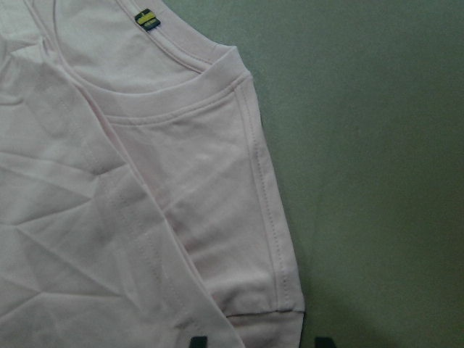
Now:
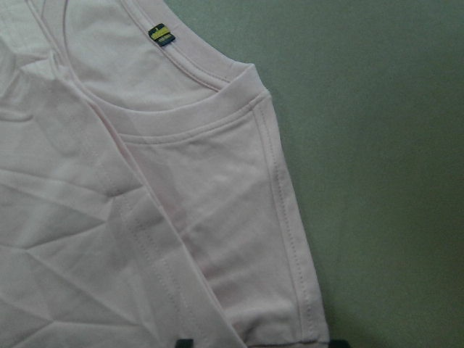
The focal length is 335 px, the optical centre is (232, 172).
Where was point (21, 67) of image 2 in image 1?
[12, 53]
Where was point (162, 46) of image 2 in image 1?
[147, 31]
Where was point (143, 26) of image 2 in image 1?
[129, 12]
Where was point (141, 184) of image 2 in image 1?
[125, 162]
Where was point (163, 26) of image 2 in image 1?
[149, 11]
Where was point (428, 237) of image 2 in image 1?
[403, 211]
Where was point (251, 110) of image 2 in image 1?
[233, 91]
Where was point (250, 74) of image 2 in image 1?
[232, 56]
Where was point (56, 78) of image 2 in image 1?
[44, 62]
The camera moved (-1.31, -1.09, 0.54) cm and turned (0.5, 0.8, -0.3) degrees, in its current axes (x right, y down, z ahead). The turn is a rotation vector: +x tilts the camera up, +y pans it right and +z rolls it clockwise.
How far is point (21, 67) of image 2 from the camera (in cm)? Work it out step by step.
In image 1: (12, 53)
Lens distortion: small
Corrected for the turn = (12, 53) rotated by (-0.5, -0.8, 0.3) degrees = (7, 54)
Shift in x = 7 − 21 = -14 px
Pixels from centre = 7 − 232 = -225 px
Depth = (focal length × move right − pixels from centre × move ahead) / shift = (335 × (-1.31) − (-225) × 0.54) / (-14) = (-438.85 − (-121.5)) / (-14) = -317.35 / (-14) = 22.7 cm
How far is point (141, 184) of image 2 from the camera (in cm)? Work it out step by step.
In image 1: (125, 162)
Lens distortion: small
Corrected for the turn = (125, 162) rotated by (-0.5, -0.8, 0.3) degrees = (120, 164)
Shift in x = 120 − 141 = -21 px
Pixels from centre = 120 − 232 = -112 px
Depth = (focal length × move right − pixels from centre × move ahead) / shift = (335 × (-1.31) − (-112) × 0.54) / (-21) = (-438.85 − (-60.48)) / (-21) = -378.37 / (-21) = 18.0 cm
